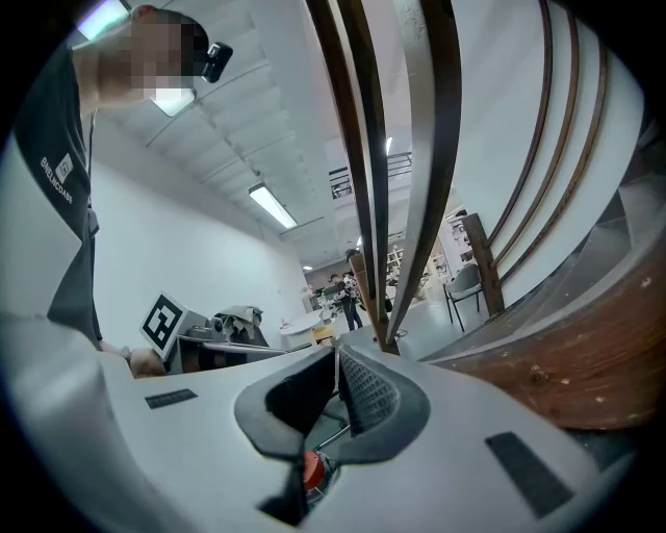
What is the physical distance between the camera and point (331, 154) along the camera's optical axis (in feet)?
10.633

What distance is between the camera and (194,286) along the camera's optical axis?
3.313 ft

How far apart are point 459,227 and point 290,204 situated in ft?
13.470

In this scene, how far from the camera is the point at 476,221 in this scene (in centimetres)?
142.8

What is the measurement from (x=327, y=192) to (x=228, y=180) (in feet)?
5.071

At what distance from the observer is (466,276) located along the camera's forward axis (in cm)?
157.7

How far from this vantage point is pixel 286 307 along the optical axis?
2.626 meters

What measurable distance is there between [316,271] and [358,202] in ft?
12.049

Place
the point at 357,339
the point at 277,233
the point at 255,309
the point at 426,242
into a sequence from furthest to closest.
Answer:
the point at 277,233
the point at 357,339
the point at 255,309
the point at 426,242

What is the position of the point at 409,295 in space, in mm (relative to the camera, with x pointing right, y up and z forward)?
(245, -95, 493)

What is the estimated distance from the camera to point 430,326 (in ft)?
7.078

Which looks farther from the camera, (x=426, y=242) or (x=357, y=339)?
(x=357, y=339)

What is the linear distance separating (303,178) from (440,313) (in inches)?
124.79

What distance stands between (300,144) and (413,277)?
1.796 metres

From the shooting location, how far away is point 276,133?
1.241 metres

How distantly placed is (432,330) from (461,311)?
1.927 feet

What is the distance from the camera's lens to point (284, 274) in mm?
3127

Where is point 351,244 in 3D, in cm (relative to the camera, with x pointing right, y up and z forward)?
(41.5, 61.2, 420.3)

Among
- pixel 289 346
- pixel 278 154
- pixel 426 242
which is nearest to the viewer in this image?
pixel 426 242

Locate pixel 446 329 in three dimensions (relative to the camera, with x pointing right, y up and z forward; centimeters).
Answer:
(156.2, -88.2, 186.1)

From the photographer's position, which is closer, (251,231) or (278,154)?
(278,154)

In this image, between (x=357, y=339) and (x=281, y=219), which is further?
(x=357, y=339)

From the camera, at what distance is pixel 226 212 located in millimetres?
1769
